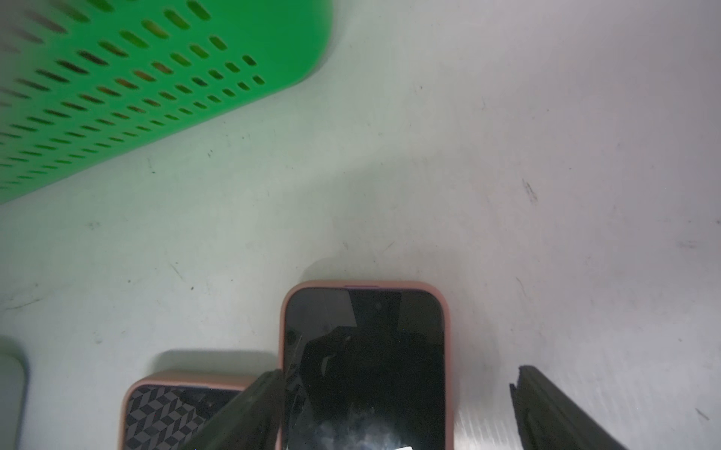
* **farther item, the spot at pixel column 251, row 61 vs the spot at pixel column 401, row 100:** The spot at pixel column 401, row 100.
* **the spot at pixel column 445, row 151 camera distance:** 5 inches.
* **measured depth of the spot at pixel column 418, row 425:** 4 inches.
* **distance from camera to the spot at pixel column 572, row 386:** 4 inches.
* **the spot at pixel column 303, row 362 range from camera:** 5 inches.
* **the spot at pixel column 618, row 44 camera range:** 5 inches.
